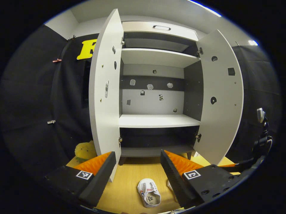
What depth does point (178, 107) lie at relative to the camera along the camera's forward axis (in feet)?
2.50

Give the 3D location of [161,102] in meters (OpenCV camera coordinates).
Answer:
(0.151, -0.044, 0.750)

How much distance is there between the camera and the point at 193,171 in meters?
0.07

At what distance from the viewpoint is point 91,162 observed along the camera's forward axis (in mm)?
92

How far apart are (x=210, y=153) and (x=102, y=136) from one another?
494mm

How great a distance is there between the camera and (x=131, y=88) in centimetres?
72.4

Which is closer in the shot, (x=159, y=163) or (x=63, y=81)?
(x=159, y=163)

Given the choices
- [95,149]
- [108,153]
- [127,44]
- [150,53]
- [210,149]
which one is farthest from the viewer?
[127,44]

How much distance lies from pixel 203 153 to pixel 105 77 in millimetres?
604

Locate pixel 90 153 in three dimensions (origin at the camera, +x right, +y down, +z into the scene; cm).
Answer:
(-32.5, 33.7, 46.6)

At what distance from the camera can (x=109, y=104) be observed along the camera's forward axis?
0.30 m

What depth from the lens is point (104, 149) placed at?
0.741ft

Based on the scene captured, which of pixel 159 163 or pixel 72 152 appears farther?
pixel 72 152

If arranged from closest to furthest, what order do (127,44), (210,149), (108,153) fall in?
(108,153) < (210,149) < (127,44)

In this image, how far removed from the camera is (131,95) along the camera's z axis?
730 millimetres

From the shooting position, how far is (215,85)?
0.36 meters

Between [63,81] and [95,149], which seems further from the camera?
[63,81]

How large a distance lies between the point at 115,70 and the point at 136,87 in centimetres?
38.3

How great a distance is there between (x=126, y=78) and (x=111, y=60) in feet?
1.42

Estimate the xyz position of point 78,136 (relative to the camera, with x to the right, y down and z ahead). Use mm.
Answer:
(-643, 336, 754)

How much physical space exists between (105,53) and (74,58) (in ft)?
2.93

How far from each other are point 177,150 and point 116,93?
19.69 inches

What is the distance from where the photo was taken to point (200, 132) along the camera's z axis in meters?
0.47
